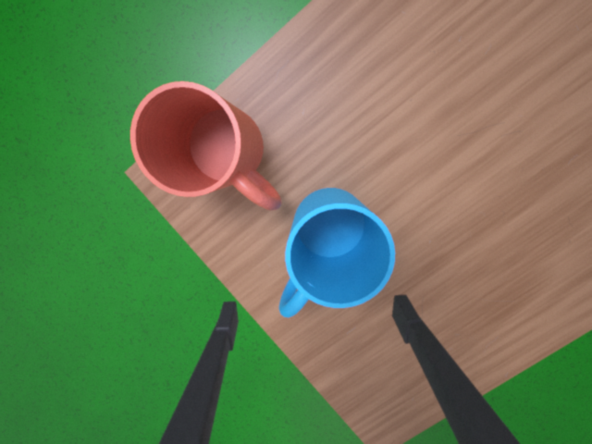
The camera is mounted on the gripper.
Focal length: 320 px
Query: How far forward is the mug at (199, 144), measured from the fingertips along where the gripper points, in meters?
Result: 0.176
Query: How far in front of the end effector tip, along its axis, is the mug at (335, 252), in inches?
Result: 5.8
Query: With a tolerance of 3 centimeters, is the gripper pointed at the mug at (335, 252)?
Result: no
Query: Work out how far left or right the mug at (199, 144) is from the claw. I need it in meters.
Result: 0.088 left
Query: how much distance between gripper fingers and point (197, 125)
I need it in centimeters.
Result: 20.9
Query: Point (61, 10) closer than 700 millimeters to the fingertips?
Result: yes
